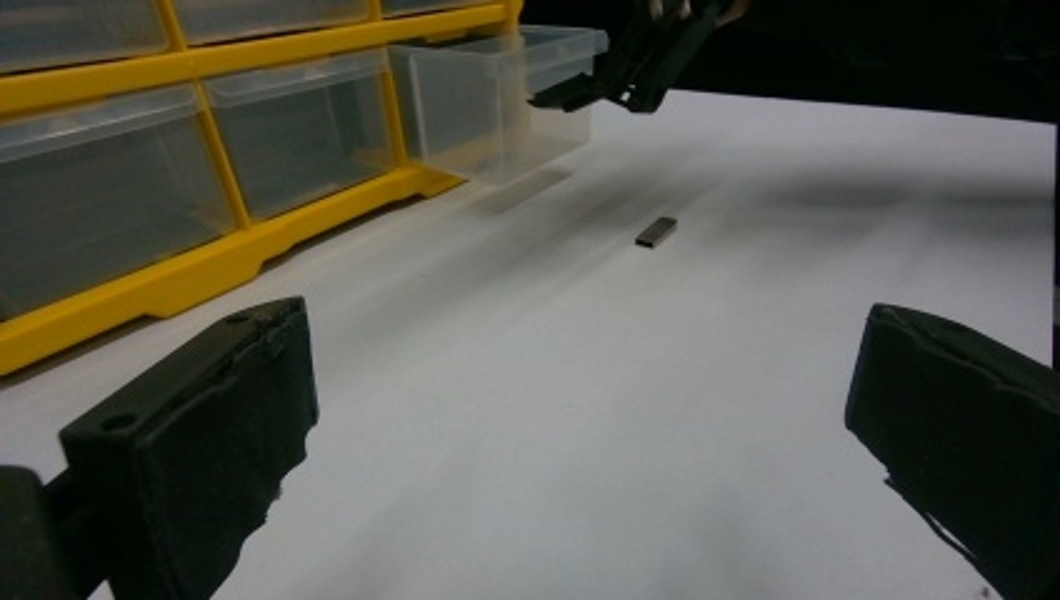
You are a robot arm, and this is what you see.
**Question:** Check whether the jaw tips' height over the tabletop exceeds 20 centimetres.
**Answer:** No.

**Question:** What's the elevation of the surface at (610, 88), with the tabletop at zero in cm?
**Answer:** 8.6 centimetres.

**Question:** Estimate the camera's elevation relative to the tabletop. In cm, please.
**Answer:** 14.5 centimetres.

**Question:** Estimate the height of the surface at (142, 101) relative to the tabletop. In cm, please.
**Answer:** 10.1 centimetres.

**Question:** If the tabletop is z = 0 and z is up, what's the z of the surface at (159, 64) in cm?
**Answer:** 11.5 centimetres.

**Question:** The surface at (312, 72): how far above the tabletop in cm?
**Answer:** 9.9 centimetres.

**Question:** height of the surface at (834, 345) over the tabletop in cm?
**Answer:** 0.0 centimetres.

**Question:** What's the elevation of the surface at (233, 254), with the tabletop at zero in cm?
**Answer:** 1.9 centimetres.

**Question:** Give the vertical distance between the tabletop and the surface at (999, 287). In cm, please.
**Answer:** 0.0 centimetres.

